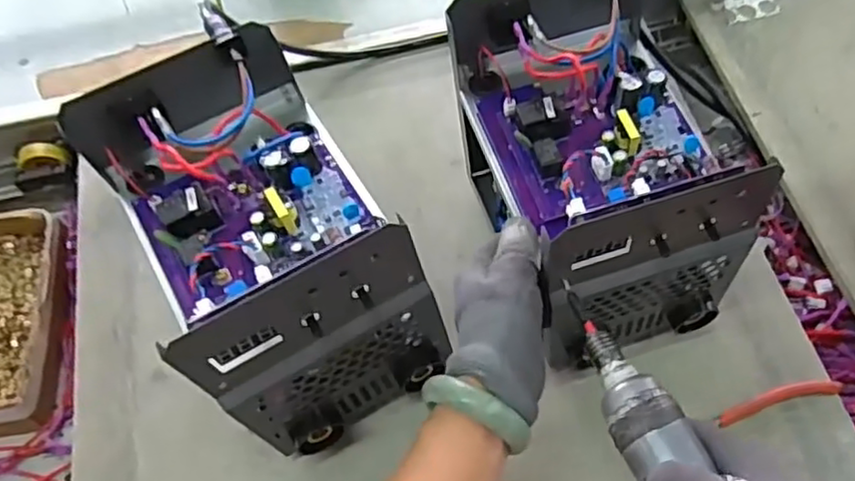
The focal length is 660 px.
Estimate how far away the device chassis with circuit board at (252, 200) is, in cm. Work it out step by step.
Edges: (129, 75), (366, 417)
Physical size: about 30.4 cm
Size in the image = sqrt((366 - 129)^2 + (417 - 75)^2) = 416 px
Distance from the camera = focal length * physical size / size in the image = 660 * 30.4 / 416 = 48.2 cm
